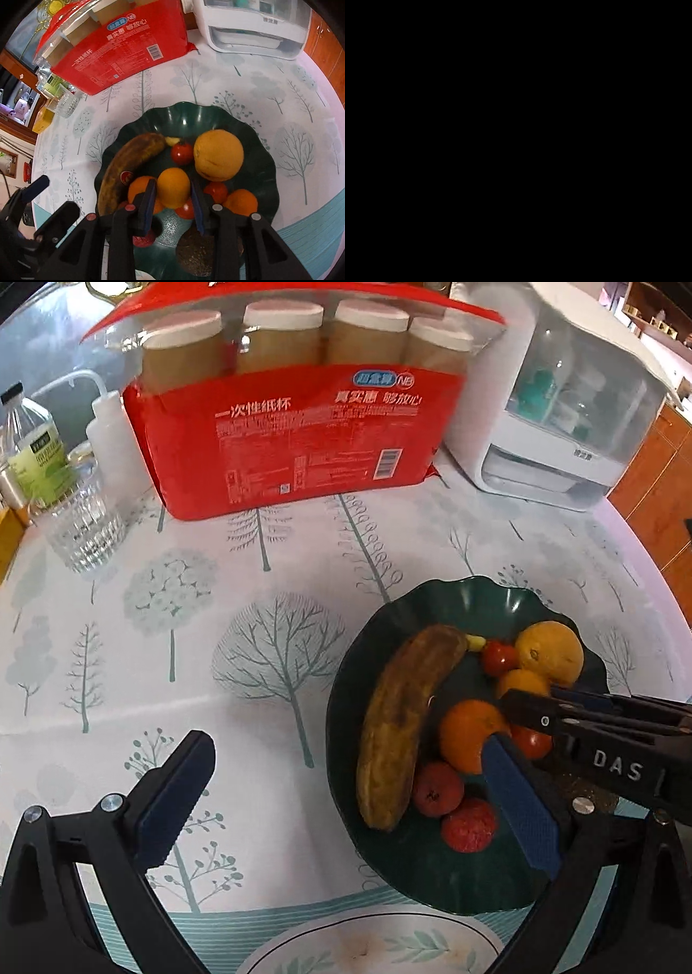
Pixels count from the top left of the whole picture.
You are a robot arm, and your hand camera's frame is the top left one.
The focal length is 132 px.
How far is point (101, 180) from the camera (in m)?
0.168
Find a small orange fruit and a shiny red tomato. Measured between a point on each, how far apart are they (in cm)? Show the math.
Small orange fruit: at (173, 187), depth ≈ 10.5 cm
Shiny red tomato: at (182, 153), depth ≈ 14.6 cm
Difference across the image ≈ 2.9 cm
Depth difference = 14.6 - 10.5 = 4.1 cm
Straight-line distance = sqrt(difference across the image^2 + depth difference^2) = sqrt(2.9^2 + 4.1^2) = 5.0 cm
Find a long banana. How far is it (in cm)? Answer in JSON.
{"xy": [126, 165], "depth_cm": 15.1}
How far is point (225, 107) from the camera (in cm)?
17.7
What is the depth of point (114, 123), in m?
0.225
